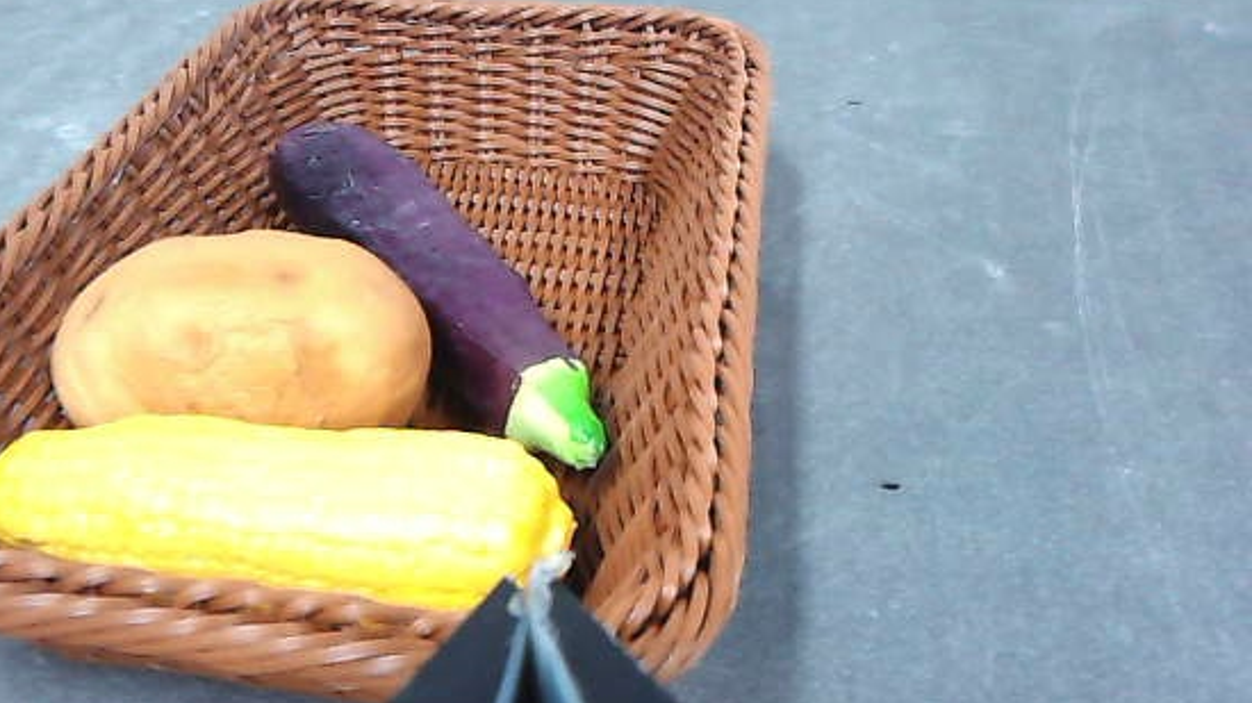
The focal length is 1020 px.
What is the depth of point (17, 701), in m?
0.24
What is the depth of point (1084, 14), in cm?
53.4
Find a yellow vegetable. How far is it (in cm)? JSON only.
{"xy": [404, 517], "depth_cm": 21.0}
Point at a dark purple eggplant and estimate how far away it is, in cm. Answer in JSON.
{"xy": [344, 183], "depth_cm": 31.3}
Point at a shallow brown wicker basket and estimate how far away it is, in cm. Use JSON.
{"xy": [597, 133], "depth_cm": 38.8}
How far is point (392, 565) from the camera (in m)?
0.21
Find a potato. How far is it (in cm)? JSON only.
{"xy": [267, 326], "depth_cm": 23.4}
